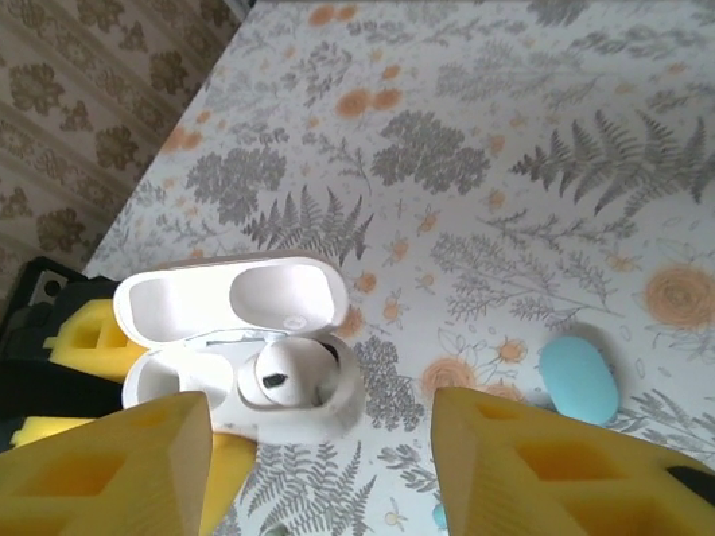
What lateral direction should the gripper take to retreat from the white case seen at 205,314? right
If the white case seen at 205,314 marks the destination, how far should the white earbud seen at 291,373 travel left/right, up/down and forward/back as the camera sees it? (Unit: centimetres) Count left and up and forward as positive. 2.2, 1.1, 1.1
